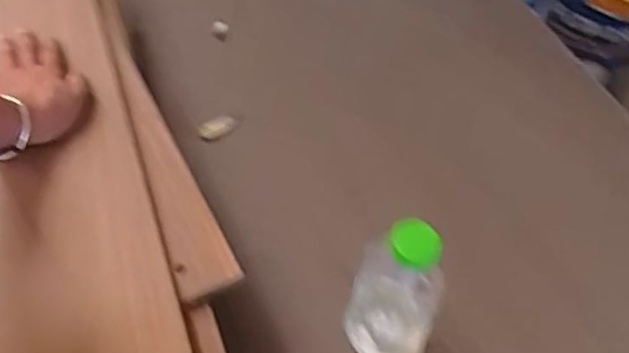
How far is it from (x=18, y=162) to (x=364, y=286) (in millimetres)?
370

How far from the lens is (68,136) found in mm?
699

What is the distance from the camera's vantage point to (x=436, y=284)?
2.110 ft

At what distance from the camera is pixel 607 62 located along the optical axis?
4.846 feet

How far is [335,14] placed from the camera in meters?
1.162

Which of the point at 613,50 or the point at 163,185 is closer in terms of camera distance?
the point at 163,185

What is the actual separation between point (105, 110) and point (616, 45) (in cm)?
114.2

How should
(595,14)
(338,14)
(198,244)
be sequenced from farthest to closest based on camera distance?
(595,14) → (338,14) → (198,244)

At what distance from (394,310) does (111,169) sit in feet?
1.045

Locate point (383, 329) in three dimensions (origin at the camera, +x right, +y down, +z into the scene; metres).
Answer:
(0.068, 0.152, 0.666)

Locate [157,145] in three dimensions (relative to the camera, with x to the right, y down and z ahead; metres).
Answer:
(-0.164, -0.033, 0.693)

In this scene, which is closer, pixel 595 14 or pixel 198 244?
pixel 198 244

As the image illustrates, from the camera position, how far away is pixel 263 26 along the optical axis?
1188 millimetres

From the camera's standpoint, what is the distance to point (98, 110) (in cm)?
71.5

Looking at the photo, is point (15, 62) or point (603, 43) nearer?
point (15, 62)

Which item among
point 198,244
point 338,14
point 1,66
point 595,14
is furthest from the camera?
point 595,14

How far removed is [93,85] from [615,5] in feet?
3.582

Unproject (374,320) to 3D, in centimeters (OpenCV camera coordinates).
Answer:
(5.9, 14.3, 66.4)

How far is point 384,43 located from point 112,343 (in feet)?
2.407

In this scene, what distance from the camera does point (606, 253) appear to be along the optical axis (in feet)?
2.509

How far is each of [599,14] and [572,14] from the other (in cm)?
5.4

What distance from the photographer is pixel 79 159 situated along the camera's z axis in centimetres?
68.5

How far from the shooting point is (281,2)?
3.875 ft
